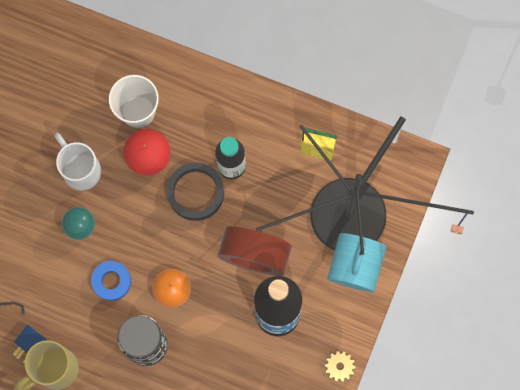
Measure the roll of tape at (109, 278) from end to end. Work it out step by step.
True size ≈ 6.7 cm
Endpoints: (97, 266), (124, 294)
Apparent size = √((124 - 97)² + (294 - 266)²) = 39 px
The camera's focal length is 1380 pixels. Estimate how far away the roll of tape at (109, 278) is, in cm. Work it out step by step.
Distance from the camera = focal length × true size / apparent size = 1380 × 6.7 / 39 = 237.1 cm
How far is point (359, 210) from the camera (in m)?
2.126
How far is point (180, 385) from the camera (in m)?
2.326
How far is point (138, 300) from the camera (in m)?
2.357
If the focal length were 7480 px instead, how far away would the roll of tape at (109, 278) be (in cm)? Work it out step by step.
Distance from the camera = focal length × true size / apparent size = 7480 × 6.7 / 39 = 1285.0 cm
